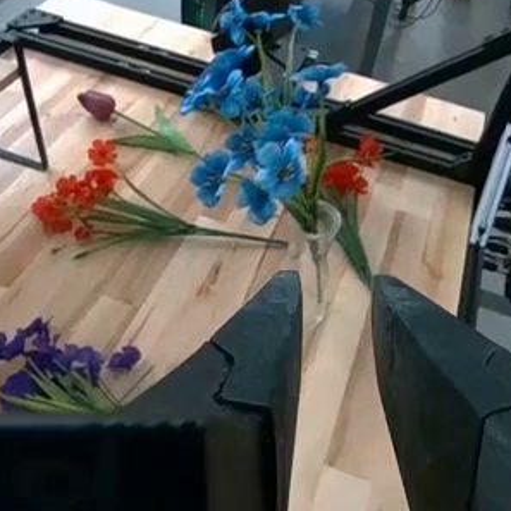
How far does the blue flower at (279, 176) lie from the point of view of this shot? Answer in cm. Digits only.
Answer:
32.4
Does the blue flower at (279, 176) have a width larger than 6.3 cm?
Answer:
no
